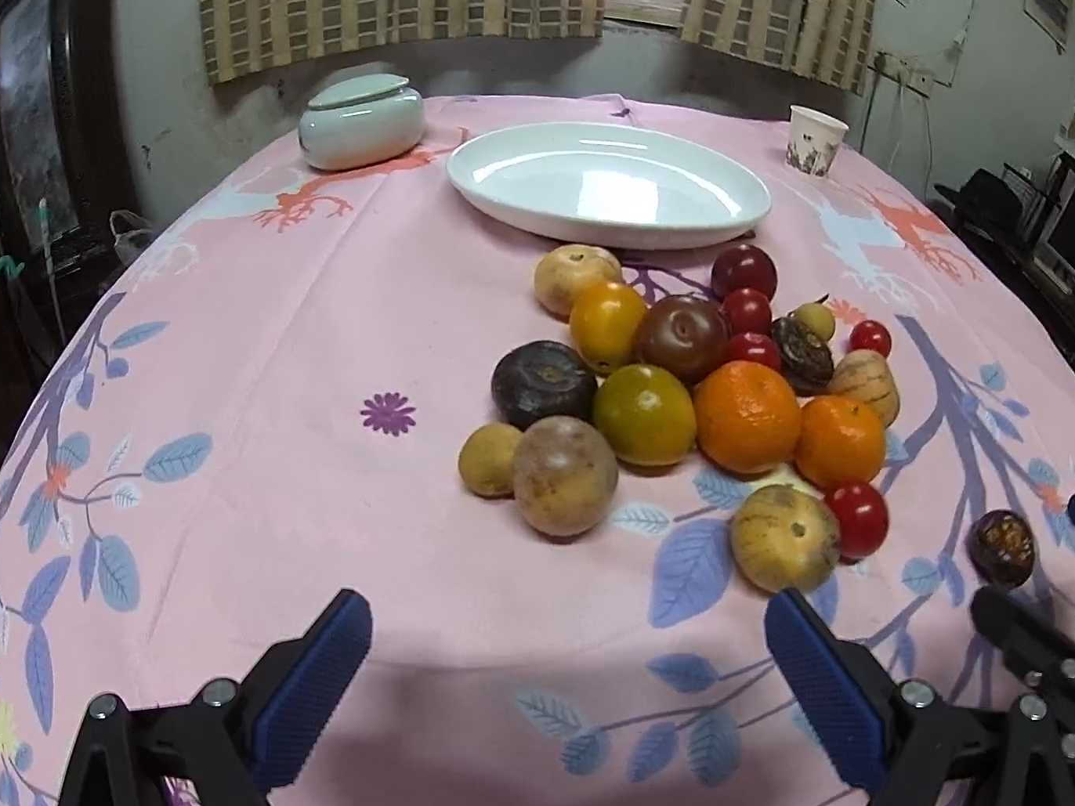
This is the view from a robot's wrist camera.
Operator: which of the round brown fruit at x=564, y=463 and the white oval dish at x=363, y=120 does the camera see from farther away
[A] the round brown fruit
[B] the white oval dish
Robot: B
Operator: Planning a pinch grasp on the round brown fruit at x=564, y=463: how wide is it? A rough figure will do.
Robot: 3 cm
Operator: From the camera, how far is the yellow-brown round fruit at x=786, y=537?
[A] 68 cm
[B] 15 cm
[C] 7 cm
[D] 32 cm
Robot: B
